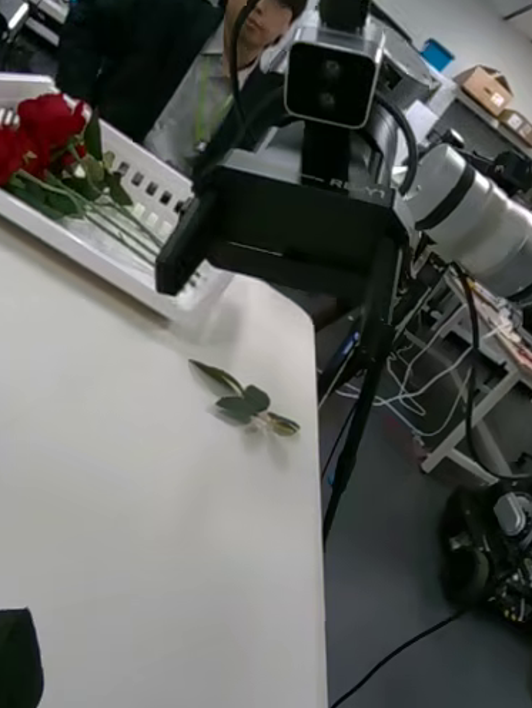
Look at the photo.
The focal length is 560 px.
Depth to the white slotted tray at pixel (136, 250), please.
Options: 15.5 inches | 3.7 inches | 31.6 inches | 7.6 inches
31.6 inches

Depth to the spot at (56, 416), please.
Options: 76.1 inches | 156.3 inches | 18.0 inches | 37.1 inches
18.0 inches

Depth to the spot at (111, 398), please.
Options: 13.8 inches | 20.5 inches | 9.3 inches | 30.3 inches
20.5 inches

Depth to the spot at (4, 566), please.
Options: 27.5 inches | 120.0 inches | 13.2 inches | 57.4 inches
13.2 inches

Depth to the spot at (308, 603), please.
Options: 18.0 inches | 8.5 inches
18.0 inches

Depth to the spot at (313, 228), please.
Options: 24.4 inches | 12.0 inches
12.0 inches

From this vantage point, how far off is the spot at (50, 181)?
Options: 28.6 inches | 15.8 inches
28.6 inches

